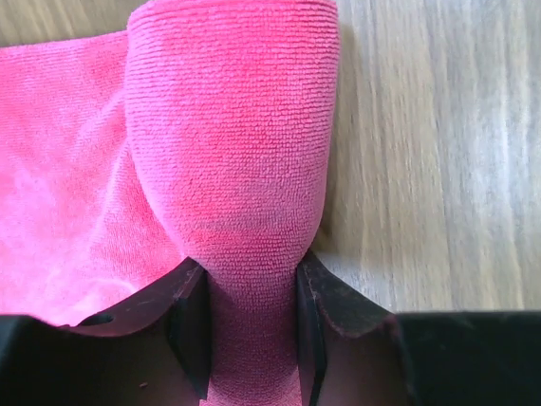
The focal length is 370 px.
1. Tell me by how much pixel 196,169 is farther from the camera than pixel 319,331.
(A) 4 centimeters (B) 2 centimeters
(A) 4 centimeters
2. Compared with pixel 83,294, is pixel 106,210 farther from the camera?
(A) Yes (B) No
(B) No
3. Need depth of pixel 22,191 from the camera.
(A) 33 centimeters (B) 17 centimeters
(B) 17 centimeters
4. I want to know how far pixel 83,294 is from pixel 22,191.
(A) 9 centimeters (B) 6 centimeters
(B) 6 centimeters
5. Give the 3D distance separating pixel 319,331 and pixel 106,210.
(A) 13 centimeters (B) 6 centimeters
(A) 13 centimeters
